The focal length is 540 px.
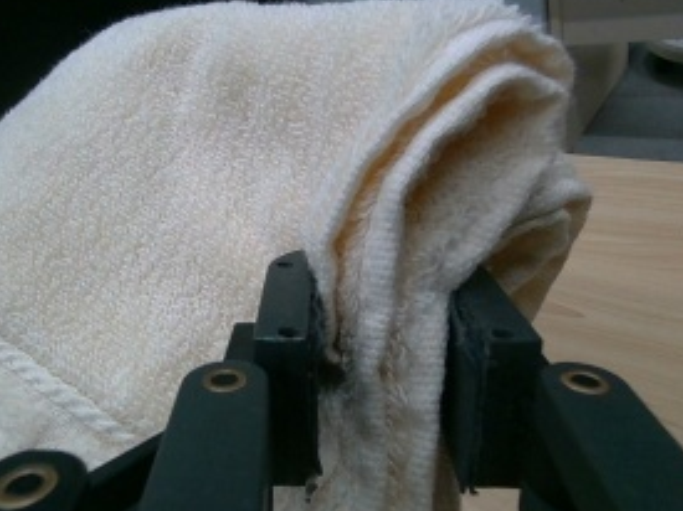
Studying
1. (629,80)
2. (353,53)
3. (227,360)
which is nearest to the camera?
(227,360)

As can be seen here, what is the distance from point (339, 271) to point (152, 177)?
4.3 centimetres

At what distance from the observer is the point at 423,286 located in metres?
0.081

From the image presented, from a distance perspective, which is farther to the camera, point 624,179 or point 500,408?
point 624,179

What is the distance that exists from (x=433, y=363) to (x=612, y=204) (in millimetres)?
395

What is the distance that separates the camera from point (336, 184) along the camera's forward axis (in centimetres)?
8.4

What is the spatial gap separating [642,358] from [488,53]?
11.15 inches

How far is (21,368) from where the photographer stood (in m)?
0.089

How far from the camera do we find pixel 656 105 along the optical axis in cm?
157.5

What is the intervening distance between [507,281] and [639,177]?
0.400m

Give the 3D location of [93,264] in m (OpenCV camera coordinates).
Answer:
(-0.044, 0.002, 0.095)

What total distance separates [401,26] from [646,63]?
2058 mm

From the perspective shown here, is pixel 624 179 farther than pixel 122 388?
Yes

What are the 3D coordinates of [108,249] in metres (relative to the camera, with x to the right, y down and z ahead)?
(-0.042, -0.001, 0.095)

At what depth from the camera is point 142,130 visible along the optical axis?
4.17 inches

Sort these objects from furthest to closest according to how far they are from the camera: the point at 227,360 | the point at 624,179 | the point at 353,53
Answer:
1. the point at 624,179
2. the point at 353,53
3. the point at 227,360

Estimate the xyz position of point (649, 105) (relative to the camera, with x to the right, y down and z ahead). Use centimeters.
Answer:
(89.1, -43.5, 158.7)

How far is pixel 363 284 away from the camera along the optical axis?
7.9 cm

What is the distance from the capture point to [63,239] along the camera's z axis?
0.320 feet

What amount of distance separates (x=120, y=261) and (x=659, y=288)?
1.128 ft

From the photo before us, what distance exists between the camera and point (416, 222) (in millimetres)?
82

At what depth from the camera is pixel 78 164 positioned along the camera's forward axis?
0.106 meters

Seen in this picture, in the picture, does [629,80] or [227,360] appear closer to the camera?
[227,360]
